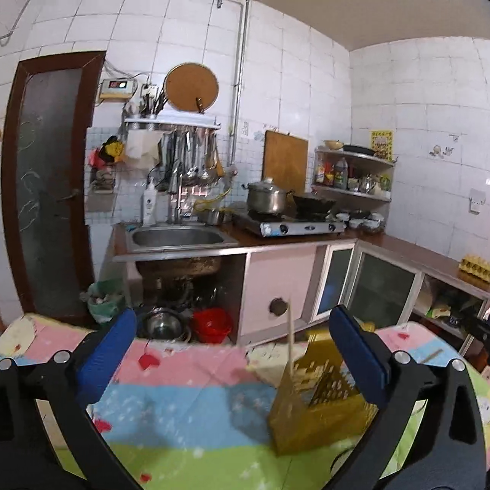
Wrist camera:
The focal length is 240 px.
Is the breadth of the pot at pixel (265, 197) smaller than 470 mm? yes
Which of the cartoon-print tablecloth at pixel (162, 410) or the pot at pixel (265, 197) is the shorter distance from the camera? the cartoon-print tablecloth
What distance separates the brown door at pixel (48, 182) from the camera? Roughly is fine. 1.08 m
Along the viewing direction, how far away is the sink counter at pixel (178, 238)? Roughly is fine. 1.17 m
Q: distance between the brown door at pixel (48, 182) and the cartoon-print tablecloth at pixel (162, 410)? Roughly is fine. 1.44 m
